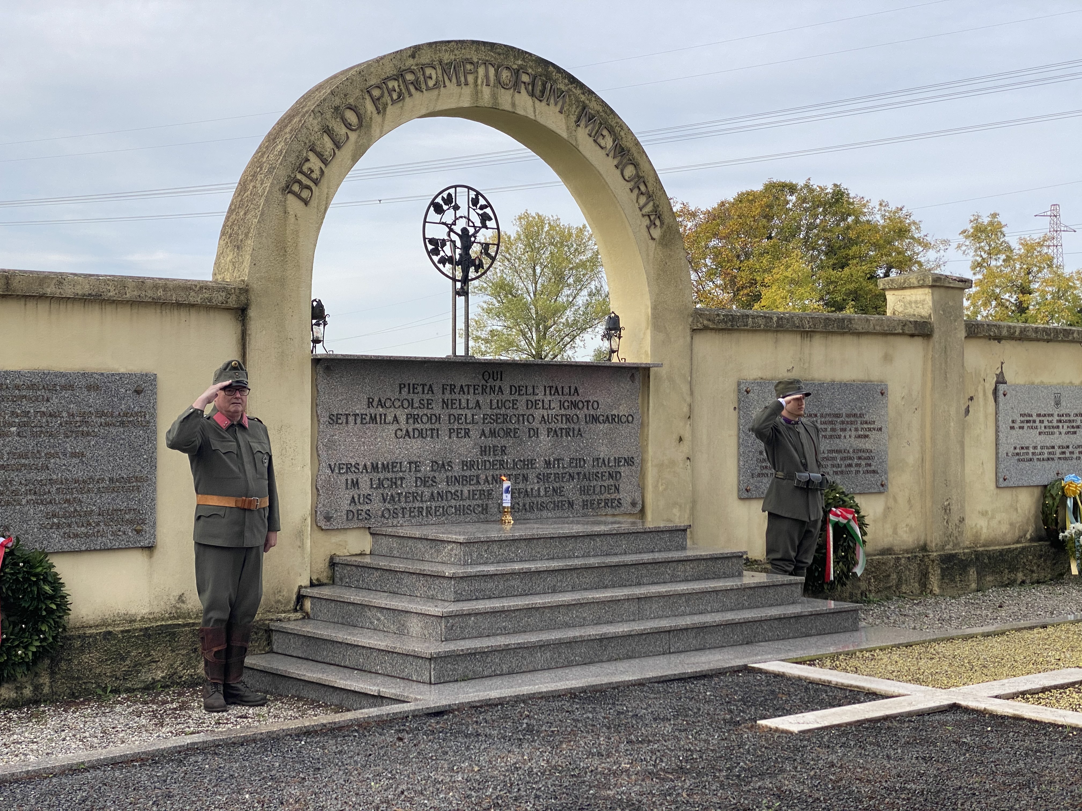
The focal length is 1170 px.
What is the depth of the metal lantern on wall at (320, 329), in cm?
803.1
